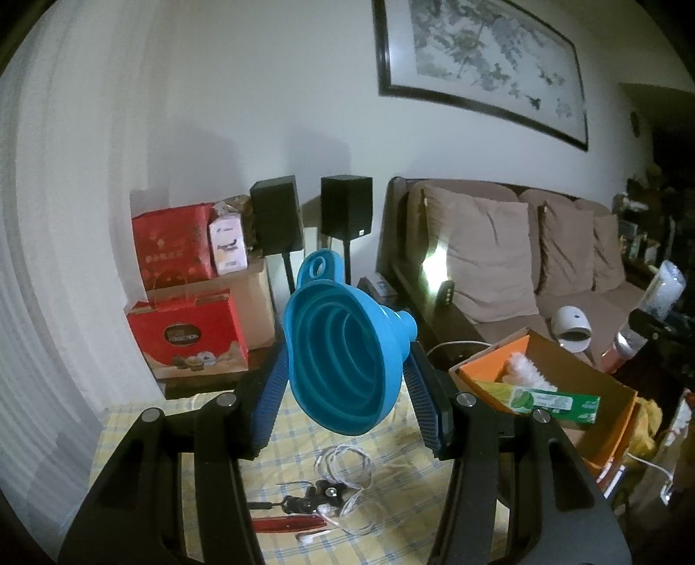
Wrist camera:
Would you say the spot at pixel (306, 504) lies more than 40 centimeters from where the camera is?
No
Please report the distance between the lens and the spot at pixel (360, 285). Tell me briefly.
Relative to the camera, the spot at pixel (360, 285) sits at a depth of 123.0 centimeters.
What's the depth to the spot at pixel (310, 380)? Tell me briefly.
The distance between the lens and the spot at pixel (310, 380) is 10.9 centimeters.
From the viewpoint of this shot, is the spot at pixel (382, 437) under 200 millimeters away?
No
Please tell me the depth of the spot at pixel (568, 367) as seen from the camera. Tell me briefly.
From the viewpoint of this photo, the spot at pixel (568, 367) is 37.4 centimeters away.
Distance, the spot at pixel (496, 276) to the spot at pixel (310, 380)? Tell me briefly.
distance from the spot at pixel (496, 276) to the spot at pixel (310, 380) is roughly 100.4 centimeters
